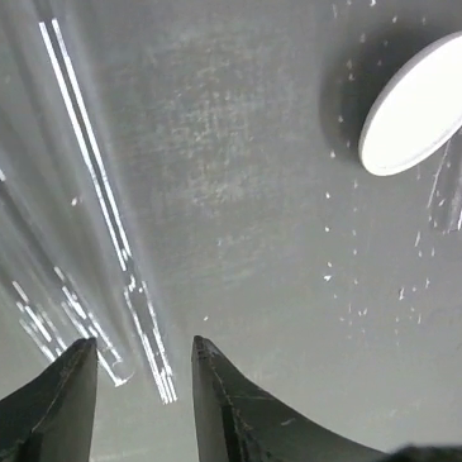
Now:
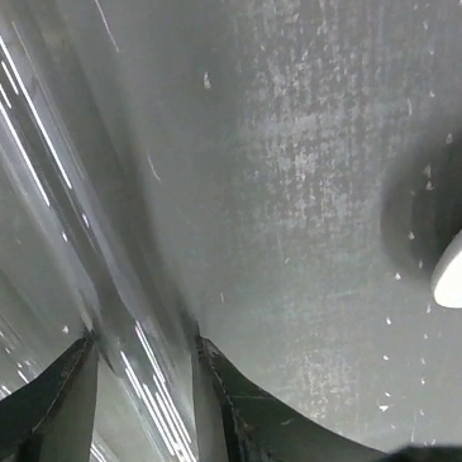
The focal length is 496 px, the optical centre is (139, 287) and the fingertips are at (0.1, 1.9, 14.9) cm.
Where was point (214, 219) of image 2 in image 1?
[196, 98]
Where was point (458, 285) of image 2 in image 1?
[376, 158]
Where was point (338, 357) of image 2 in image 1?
[292, 229]
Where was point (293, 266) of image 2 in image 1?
[255, 144]
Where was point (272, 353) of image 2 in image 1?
[241, 225]
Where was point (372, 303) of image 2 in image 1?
[316, 179]
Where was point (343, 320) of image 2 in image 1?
[295, 194]
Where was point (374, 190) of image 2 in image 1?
[313, 79]
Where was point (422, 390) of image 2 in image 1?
[354, 260]
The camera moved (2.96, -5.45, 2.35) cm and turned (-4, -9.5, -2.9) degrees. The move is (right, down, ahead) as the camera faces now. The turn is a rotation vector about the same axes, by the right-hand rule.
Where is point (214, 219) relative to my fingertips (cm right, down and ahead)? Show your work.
Match in image 1: (196, 98)
Lens distortion: small
Corrected for the turn = (196, 98) rotated by (4, 9.5, 2.9) degrees = (296, 55)
Parallax in y = 55 - 219 = -164 px
Pixels from centre = 55 - 287 = -232 px
Depth = (focal length × move down - pixels from centre × move ahead) / parallax = (496 × (-5.45) - (-232) × 2.35) / (-164) = (-2703.2 - (-545.2)) / (-164) = -2158 / (-164) = 13.2 cm
Right of the camera = (x - centre x) × depth / focal length = (214 - 139) × 13.2 / 496 = 2.0 cm
Down from the camera = (y - centre y) × depth / focal length = (219 - 287) × 13.2 / 496 = -1.8 cm
From the fingertips = (right, down, depth) - fingertips = (2.0, -1.8, 13.2) - (0.1, 1.9, 14.9) = (1.9, -3.7, -1.7) cm
If I closed now, would that point be between the fingertips? no
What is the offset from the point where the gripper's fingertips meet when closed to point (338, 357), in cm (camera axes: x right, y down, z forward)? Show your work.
Match in image 1: (292, 229)
Lens distortion: small
Corrected for the turn = (292, 229) rotated by (4, 9.5, 2.9) degrees = (394, 199)
Parallax in y = 199 - 357 = -158 px
Pixels from centre = 199 - 287 = -88 px
Depth = (focal length × move down - pixels from centre × move ahead) / parallax = (496 × (-5.45) - (-88) × 2.35) / (-158) = (-2703.2 - (-206.8)) / (-158) = -2496.4 / (-158) = 15.8 cm
Right of the camera = (x - centre x) × depth / focal length = (338 - 139) × 15.8 / 496 = 6.3 cm
Down from the camera = (y - centre y) × depth / focal length = (357 - 287) × 15.8 / 496 = 2.2 cm
From the fingertips = (right, down, depth) - fingertips = (6.3, 2.2, 15.8) - (0.1, 1.9, 14.9) = (6.2, 0.3, 0.9) cm
If I closed now, would that point be between the fingertips? no
